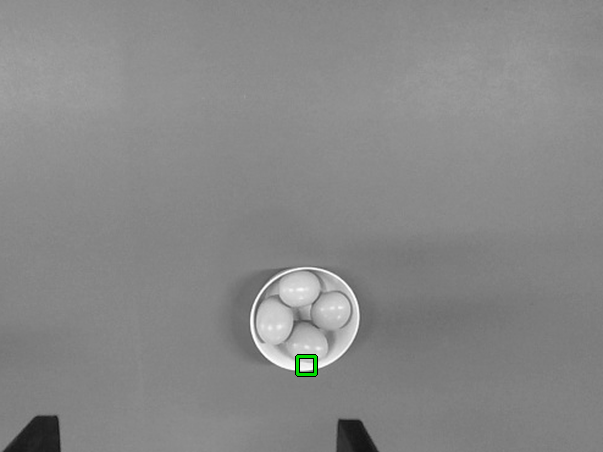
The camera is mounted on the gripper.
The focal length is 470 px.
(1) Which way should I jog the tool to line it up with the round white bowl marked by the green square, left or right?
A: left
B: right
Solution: B
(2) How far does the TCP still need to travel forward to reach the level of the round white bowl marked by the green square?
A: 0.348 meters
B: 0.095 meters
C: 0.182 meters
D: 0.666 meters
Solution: A
